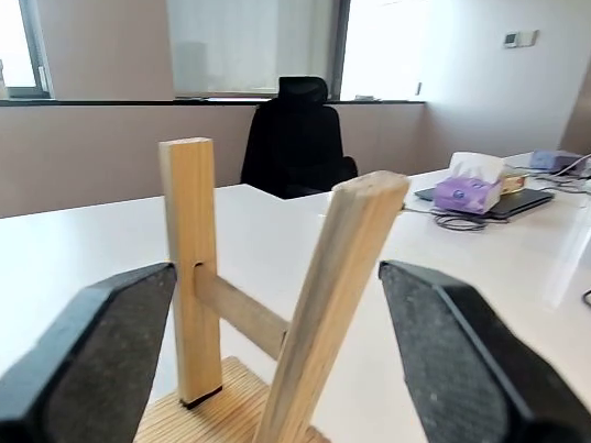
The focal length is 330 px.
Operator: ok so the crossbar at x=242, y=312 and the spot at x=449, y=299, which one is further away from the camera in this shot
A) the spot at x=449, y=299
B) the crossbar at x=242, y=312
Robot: B
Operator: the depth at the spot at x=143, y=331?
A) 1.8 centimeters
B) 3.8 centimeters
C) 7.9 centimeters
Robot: C
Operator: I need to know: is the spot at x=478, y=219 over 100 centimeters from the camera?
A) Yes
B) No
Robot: B
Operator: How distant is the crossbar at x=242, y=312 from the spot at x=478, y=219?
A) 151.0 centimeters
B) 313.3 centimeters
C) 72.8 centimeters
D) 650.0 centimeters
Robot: C
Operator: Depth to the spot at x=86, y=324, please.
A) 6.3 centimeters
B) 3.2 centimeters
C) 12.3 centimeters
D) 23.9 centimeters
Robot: A
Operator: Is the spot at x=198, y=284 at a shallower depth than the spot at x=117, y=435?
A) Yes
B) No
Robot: B
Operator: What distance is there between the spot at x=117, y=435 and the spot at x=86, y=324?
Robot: 2.6 centimeters
